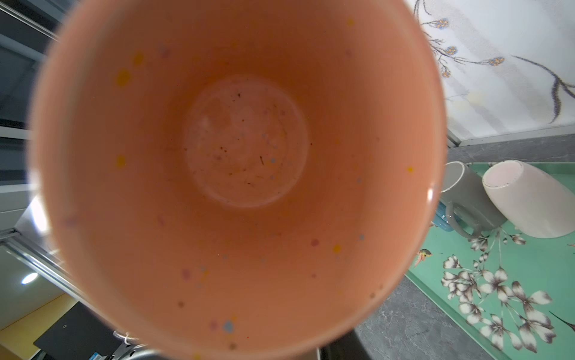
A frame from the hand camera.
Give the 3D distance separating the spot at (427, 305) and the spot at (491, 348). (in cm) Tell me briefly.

Close to 12.4 cm.

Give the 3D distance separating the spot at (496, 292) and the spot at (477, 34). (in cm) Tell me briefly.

Close to 43.5 cm.

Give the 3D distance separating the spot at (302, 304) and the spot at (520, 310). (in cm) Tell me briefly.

Close to 41.6 cm.

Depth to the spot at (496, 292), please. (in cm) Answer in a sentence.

The spot at (496, 292) sits about 32.5 cm away.

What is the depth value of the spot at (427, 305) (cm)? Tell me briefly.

Roughly 40.9 cm.

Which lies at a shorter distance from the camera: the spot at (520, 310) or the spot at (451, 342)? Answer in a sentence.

That would be the spot at (520, 310).

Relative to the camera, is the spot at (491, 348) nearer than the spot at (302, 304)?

nope

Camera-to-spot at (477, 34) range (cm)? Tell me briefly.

Estimated at 39.2 cm.

